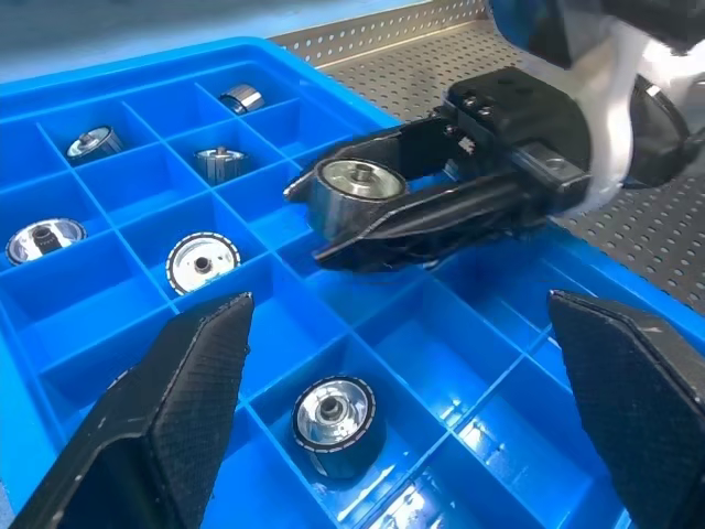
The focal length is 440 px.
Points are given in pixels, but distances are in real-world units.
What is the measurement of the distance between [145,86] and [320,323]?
0.209 metres

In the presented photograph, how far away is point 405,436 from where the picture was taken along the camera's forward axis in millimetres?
182

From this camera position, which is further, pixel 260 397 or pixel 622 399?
pixel 260 397

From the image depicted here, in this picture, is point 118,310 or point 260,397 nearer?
point 260,397

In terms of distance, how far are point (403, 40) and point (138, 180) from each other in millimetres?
387

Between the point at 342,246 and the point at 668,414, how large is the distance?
0.101 metres

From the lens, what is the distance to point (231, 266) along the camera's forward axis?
219mm

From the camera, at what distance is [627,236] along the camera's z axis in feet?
1.051

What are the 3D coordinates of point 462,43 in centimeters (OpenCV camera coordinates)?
(13.3, -27.4, 53.5)

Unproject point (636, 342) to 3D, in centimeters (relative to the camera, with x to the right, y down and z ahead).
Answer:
(4.8, 1.3, 7.3)

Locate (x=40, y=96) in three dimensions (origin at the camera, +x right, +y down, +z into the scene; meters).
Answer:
(-0.185, -0.099, 0.251)

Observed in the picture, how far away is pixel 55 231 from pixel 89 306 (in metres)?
0.044

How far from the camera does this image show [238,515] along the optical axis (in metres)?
0.158

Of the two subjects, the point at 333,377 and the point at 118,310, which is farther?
the point at 118,310

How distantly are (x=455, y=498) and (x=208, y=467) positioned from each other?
5.09 inches

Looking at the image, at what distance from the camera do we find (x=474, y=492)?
16.5 cm

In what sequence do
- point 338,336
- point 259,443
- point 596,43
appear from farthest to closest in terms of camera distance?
point 338,336 > point 259,443 > point 596,43

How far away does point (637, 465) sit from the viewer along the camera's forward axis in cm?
7.2

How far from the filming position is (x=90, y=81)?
263 mm

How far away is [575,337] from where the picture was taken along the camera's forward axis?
91 millimetres

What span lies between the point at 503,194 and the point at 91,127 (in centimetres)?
26.4

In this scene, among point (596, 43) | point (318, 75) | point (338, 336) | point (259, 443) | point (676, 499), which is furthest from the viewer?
point (318, 75)

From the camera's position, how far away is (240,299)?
0.097 meters
